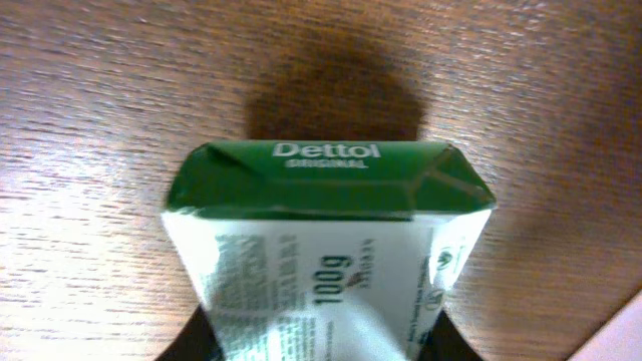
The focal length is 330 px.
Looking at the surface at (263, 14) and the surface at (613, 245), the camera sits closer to the surface at (263, 14).
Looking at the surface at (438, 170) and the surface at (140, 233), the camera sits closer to the surface at (438, 170).
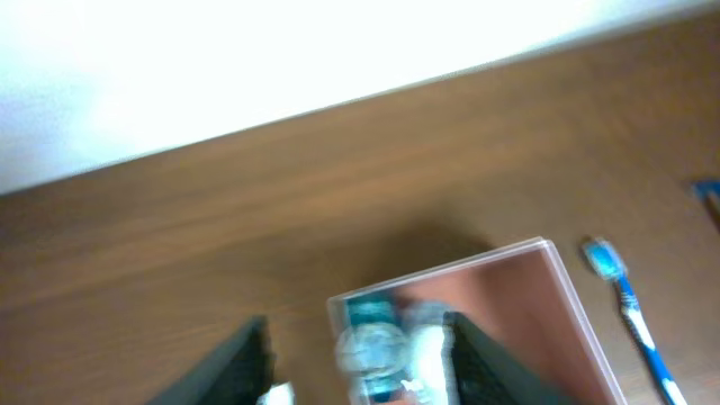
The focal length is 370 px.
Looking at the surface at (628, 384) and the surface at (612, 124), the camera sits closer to the surface at (628, 384).
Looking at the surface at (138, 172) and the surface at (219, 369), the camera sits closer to the surface at (219, 369).
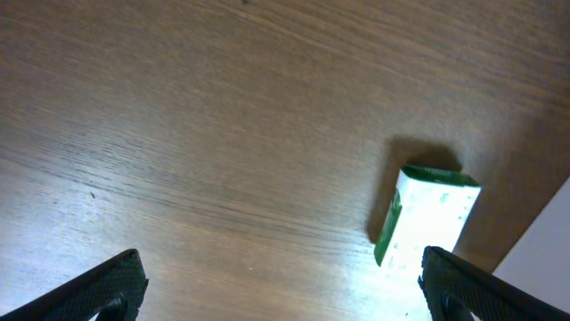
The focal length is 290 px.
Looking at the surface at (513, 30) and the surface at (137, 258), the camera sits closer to the surface at (137, 258).
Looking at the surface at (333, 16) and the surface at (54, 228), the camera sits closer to the surface at (333, 16).
